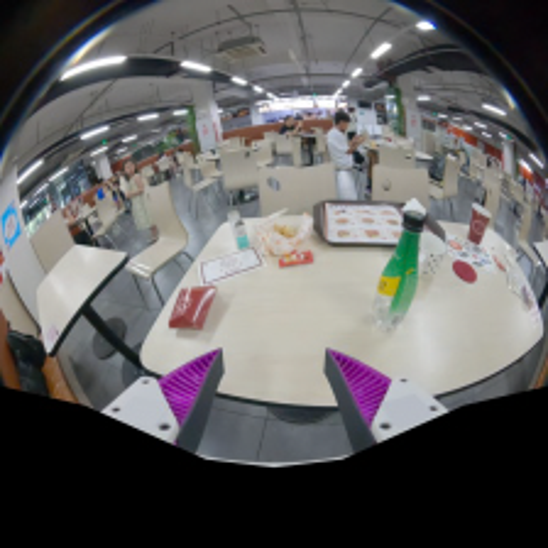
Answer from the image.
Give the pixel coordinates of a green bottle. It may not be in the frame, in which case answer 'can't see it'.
[397, 270]
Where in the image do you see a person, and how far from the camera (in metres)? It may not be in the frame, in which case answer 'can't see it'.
[343, 152], 2.115m
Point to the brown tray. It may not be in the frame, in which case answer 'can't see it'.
[358, 223]
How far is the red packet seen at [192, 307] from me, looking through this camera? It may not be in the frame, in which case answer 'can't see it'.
0.420m
